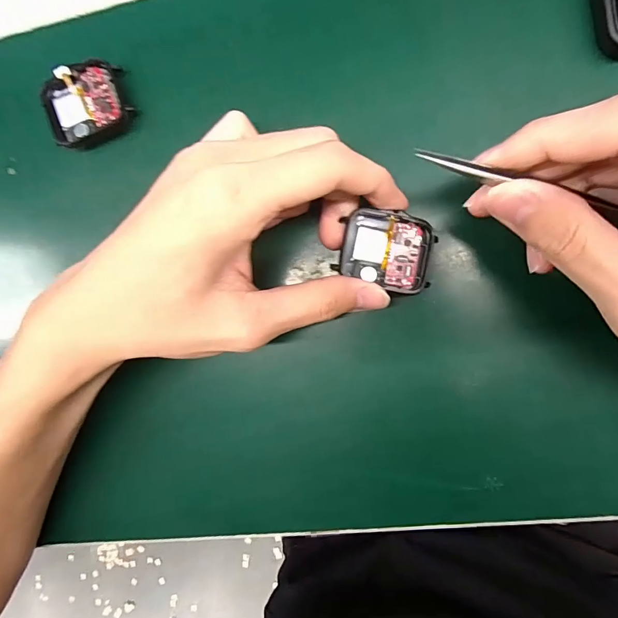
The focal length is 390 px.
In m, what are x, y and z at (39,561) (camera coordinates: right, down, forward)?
(-0.776, 0.727, 1.125)

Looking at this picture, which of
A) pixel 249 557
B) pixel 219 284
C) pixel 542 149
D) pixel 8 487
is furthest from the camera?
pixel 249 557

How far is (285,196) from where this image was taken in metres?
0.15

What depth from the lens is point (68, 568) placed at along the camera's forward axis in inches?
44.15

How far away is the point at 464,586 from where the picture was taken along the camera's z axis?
0.33 metres

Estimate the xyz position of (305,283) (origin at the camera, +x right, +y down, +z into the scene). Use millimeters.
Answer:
(-1, -11, 173)

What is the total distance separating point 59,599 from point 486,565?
1374 millimetres

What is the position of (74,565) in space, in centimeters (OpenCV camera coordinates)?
(-67.0, 73.4, 111.7)

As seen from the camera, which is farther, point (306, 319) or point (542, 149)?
point (306, 319)

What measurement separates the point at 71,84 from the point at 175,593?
127.5 cm

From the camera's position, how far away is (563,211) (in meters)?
0.14

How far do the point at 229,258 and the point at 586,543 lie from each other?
0.42 m

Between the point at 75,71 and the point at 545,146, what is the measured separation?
22.8cm

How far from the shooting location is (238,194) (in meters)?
0.14

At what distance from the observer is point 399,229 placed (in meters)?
0.19

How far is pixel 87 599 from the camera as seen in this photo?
112.5 cm

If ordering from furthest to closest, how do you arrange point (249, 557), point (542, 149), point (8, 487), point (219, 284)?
point (249, 557)
point (8, 487)
point (219, 284)
point (542, 149)

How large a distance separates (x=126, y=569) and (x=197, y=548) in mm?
215

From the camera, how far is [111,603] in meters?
1.11

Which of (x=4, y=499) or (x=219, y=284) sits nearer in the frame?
(x=219, y=284)

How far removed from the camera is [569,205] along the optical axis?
0.14 meters

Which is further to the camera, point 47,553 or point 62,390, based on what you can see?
point 47,553

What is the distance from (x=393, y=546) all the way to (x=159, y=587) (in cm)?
103.0
